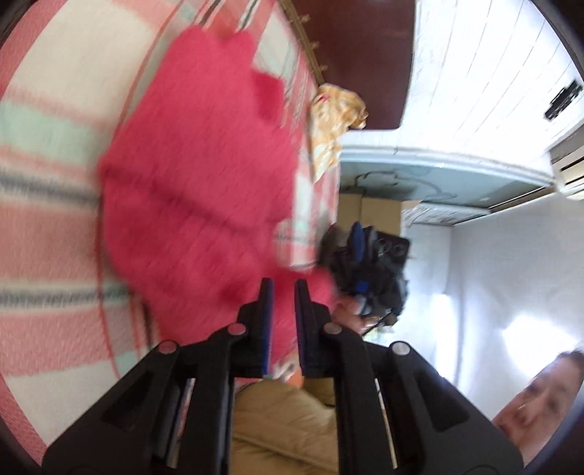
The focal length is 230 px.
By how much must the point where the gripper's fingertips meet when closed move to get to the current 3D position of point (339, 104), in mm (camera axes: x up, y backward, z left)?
(342, -309, -121)

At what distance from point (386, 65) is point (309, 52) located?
6.76 inches

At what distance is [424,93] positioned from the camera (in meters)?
0.43

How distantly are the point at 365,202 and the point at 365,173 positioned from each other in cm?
33.1

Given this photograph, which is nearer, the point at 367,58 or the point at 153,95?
the point at 153,95

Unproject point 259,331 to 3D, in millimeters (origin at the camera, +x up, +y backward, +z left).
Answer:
(-34, -78, 10)

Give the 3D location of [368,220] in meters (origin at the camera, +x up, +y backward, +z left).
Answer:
(0.124, -1.473, -0.561)

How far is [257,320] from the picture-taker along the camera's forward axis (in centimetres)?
8.5

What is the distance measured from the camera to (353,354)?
61 mm

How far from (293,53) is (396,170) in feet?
3.19

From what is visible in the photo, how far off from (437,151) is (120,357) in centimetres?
105.8

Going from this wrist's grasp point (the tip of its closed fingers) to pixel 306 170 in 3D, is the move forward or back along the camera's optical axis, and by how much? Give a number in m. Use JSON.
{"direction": "forward", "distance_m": 0.227}

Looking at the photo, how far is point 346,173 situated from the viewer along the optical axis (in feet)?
4.08

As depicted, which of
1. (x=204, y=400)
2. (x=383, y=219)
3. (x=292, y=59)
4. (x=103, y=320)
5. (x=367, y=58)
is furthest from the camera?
(x=383, y=219)

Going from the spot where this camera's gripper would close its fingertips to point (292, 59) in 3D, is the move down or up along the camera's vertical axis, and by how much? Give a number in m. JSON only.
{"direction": "up", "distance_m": 0.299}

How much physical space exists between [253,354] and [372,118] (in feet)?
2.24

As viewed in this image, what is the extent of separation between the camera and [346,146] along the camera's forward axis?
2.922 ft

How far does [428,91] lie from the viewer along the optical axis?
16.22 inches

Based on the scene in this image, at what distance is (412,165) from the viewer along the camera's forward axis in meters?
0.93

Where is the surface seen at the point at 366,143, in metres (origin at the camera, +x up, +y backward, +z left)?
(0.400, -0.840, -0.334)

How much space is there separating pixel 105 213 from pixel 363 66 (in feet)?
1.69

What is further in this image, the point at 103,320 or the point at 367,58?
the point at 367,58

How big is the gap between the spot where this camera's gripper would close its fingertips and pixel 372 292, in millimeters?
185

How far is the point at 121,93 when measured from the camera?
6.4cm

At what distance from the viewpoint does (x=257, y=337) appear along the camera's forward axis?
7.5 centimetres

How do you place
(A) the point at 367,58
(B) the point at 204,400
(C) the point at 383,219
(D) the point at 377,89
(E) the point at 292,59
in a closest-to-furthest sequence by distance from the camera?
(B) the point at 204,400 < (E) the point at 292,59 < (A) the point at 367,58 < (D) the point at 377,89 < (C) the point at 383,219
